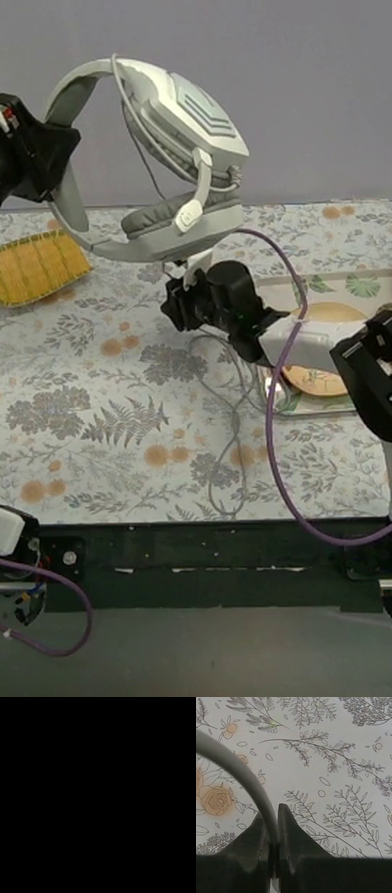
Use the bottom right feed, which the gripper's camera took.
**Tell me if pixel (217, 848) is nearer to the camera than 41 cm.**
Yep

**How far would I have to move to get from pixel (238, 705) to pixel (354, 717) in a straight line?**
Approximately 116 mm

